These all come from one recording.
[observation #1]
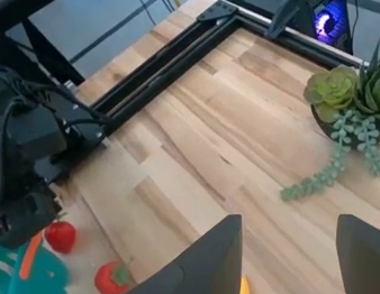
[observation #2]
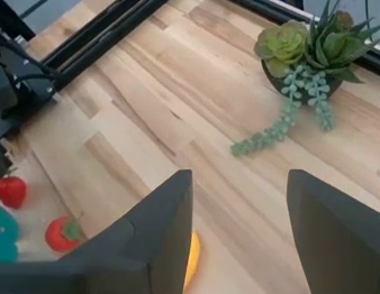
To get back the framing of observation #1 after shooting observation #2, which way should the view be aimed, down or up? up
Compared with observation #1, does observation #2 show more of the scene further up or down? down
